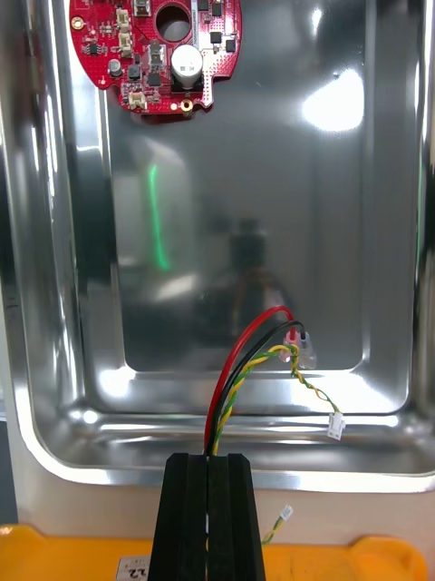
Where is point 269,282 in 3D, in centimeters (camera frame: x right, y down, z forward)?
(3.5, -0.4, 21.1)

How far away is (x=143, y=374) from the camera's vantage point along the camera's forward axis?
0.741 ft

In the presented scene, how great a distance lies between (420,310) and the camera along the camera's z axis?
0.203 meters

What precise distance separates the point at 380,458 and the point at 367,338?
0.070 metres

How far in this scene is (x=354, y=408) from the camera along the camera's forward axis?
216 millimetres

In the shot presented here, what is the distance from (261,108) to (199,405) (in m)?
0.179

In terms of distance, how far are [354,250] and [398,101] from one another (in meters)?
0.082

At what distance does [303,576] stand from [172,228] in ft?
0.723

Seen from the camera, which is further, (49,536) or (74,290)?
(49,536)

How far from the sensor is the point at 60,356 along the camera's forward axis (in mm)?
223

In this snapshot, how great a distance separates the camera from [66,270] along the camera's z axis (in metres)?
0.219

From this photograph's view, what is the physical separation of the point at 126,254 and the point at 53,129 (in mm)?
84

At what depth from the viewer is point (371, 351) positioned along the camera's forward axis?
0.211 meters

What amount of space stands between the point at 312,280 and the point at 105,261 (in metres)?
0.124

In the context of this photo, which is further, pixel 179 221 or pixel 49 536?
pixel 49 536

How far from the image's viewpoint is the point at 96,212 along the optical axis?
21.4cm

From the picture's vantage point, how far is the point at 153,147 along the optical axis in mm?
206

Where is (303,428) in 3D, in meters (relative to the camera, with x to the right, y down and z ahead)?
(0.058, 0.085, 0.220)

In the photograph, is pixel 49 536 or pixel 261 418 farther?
pixel 49 536

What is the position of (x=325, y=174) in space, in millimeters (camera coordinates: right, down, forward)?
(65, -65, 200)

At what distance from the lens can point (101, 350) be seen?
226mm
